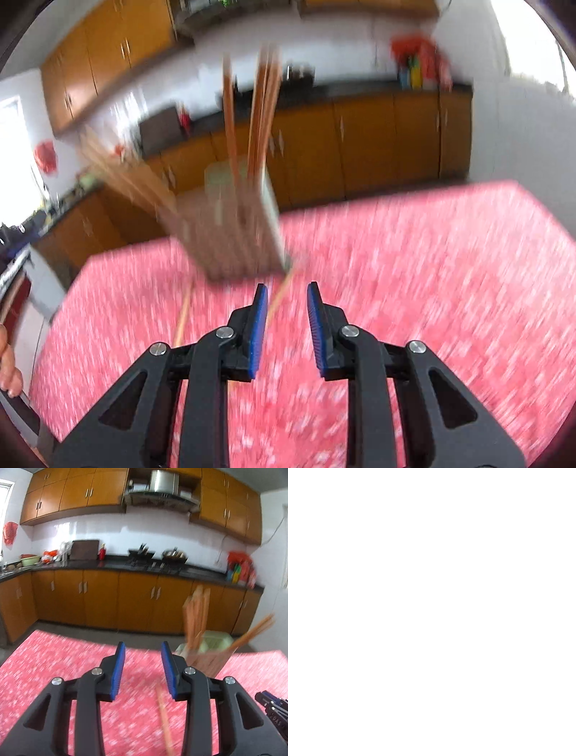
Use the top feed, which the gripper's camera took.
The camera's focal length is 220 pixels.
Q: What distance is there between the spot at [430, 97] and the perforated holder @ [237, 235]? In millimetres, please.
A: 1586 millimetres
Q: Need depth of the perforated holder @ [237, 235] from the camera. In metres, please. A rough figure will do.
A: 0.26 metres
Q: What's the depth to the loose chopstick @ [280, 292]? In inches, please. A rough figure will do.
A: 11 inches
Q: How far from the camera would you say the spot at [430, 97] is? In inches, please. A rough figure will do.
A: 41 inches
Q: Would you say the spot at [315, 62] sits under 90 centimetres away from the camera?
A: Nope
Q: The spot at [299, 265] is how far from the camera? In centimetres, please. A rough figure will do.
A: 30 centimetres
